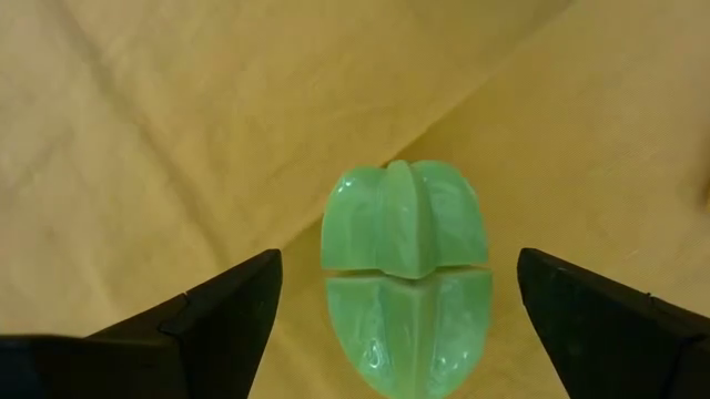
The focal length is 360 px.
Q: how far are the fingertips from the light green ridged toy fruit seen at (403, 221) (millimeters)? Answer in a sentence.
Measured at the fingertips, my distance to the light green ridged toy fruit seen at (403, 221) is 17 mm.

